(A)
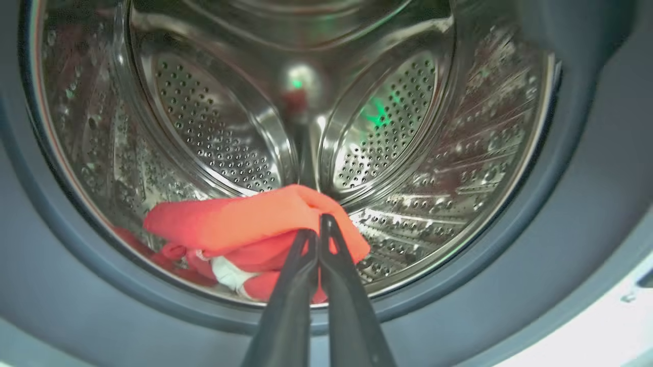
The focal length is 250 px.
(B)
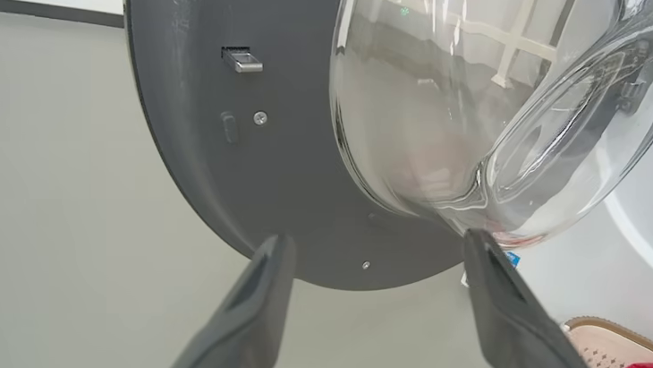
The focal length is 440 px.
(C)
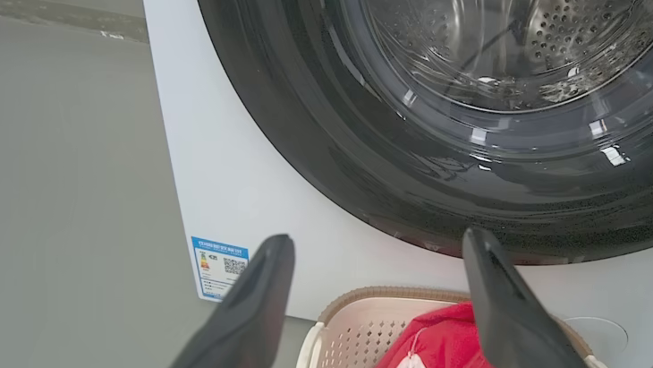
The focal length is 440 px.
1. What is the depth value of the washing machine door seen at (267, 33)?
308 millimeters
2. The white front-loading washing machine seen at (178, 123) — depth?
407 millimeters
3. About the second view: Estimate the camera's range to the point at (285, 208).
255 millimeters
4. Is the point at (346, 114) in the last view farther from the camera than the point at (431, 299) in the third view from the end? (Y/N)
Y
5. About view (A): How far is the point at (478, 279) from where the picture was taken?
174 millimeters
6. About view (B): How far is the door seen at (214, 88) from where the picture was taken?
193 millimeters
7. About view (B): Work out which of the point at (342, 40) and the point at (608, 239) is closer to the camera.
the point at (342, 40)
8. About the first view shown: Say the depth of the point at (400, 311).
207 millimeters
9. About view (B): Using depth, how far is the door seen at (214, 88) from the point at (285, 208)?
87 millimeters
